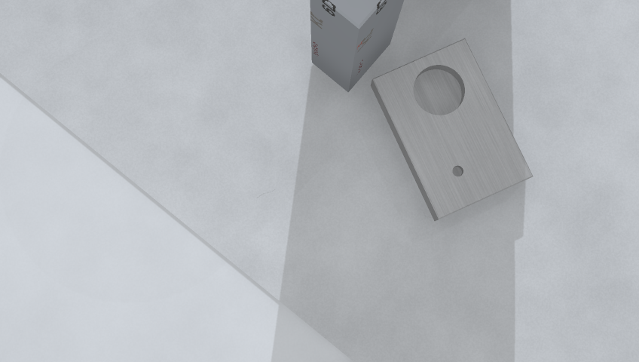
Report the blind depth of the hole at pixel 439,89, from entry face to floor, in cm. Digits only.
0.7

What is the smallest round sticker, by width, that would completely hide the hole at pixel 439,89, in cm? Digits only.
2.3

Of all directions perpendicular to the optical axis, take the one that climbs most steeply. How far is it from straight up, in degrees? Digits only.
83

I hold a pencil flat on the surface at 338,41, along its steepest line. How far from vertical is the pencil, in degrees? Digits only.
0

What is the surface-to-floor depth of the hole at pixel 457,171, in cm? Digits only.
0.3

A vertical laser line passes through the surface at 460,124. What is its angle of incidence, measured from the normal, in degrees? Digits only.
0

